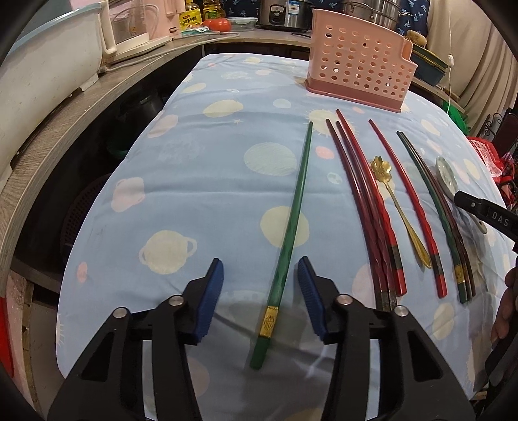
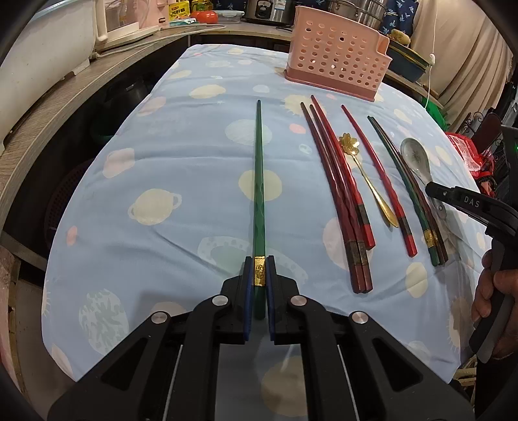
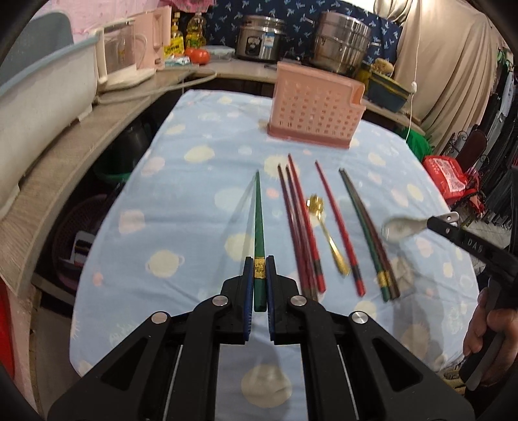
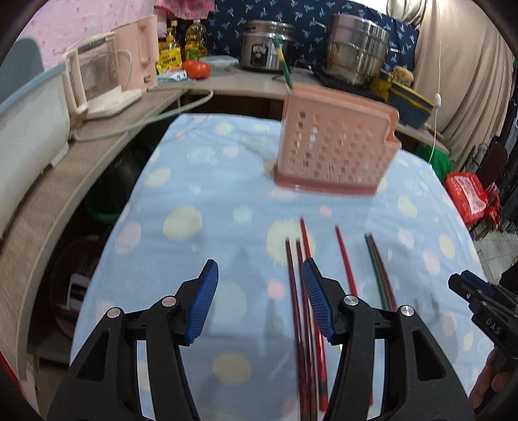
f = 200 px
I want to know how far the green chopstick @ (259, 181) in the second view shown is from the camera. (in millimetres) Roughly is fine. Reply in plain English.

From where the picture was taken, the green chopstick @ (259, 181) in the second view shown is about 162mm away.

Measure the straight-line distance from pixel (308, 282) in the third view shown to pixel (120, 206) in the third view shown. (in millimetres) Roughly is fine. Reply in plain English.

The actual distance between pixel (308, 282) in the third view shown and pixel (120, 206) in the third view shown is close to 269mm.

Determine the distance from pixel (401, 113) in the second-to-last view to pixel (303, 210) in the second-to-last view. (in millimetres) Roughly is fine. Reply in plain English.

The distance from pixel (401, 113) in the second-to-last view to pixel (303, 210) in the second-to-last view is 1021mm.

